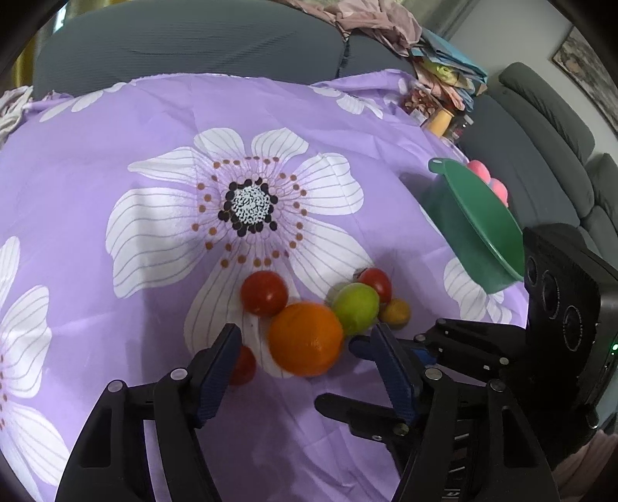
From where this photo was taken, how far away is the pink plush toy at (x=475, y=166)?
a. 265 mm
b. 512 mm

b.

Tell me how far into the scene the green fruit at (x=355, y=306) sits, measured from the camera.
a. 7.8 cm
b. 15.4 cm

b.

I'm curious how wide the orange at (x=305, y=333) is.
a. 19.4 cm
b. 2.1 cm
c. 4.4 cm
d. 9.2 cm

c.

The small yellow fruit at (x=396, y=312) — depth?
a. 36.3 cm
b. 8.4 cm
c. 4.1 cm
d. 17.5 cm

d.

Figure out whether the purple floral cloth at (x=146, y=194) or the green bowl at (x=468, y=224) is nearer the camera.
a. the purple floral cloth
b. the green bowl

a.

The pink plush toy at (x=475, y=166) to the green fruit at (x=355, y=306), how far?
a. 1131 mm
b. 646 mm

b.

